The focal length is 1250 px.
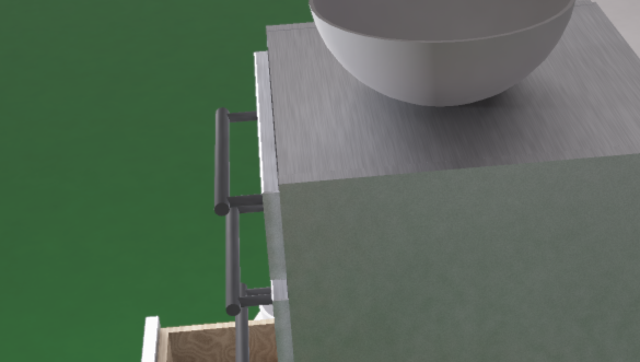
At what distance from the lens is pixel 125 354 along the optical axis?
9.527 feet

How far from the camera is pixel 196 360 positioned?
1.18 metres

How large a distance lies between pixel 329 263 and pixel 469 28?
0.25 metres

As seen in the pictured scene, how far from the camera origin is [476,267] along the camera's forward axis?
844 mm

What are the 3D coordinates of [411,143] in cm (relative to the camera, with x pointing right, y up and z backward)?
(6.2, 2.5, -84.5)

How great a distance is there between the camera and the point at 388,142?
84.9cm

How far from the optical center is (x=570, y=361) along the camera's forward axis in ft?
2.91

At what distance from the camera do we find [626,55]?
0.96 metres

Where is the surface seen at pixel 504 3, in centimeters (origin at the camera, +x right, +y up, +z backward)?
(14.2, 13.7, -96.5)

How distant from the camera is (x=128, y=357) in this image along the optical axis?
2895mm

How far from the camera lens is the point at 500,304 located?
2.819ft

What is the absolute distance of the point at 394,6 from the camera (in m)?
0.98

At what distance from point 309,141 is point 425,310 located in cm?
14.0

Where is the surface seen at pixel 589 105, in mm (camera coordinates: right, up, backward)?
(189, 53, -881)
